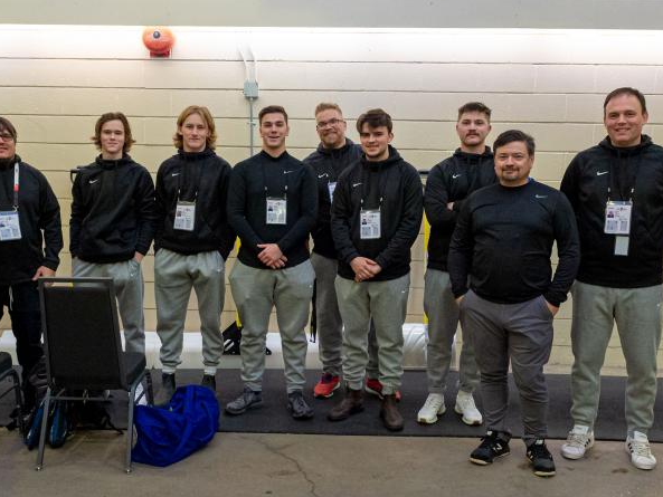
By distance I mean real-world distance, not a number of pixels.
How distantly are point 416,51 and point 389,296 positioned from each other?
1.93 metres

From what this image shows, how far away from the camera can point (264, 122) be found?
361 centimetres

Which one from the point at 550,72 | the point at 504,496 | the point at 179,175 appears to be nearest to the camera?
the point at 504,496

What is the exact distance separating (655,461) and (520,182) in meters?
1.39

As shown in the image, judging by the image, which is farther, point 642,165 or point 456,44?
point 456,44

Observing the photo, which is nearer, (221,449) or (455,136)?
(221,449)

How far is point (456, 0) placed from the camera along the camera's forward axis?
14.6 feet

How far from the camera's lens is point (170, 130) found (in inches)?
187

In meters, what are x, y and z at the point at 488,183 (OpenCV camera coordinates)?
(0.76, -0.32, 3.51)

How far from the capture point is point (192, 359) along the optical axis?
183 inches

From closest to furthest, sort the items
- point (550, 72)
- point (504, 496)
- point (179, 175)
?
point (504, 496) < point (179, 175) < point (550, 72)

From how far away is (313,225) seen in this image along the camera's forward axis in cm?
360

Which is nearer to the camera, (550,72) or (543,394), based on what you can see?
(543,394)

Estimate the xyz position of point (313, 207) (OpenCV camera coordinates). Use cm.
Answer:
(-9, -21, 362)

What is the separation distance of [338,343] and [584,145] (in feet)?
6.91

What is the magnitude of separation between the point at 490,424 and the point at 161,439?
57.0 inches

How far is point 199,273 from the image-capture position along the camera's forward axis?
3.77 metres

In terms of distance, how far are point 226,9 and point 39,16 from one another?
1.19 m

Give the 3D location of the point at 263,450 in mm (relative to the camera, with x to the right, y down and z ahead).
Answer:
(-315, 931, 3290)

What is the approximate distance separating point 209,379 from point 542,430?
5.97 ft

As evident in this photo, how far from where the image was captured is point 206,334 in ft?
13.0

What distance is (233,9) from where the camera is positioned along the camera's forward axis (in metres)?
4.53

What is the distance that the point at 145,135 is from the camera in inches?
187
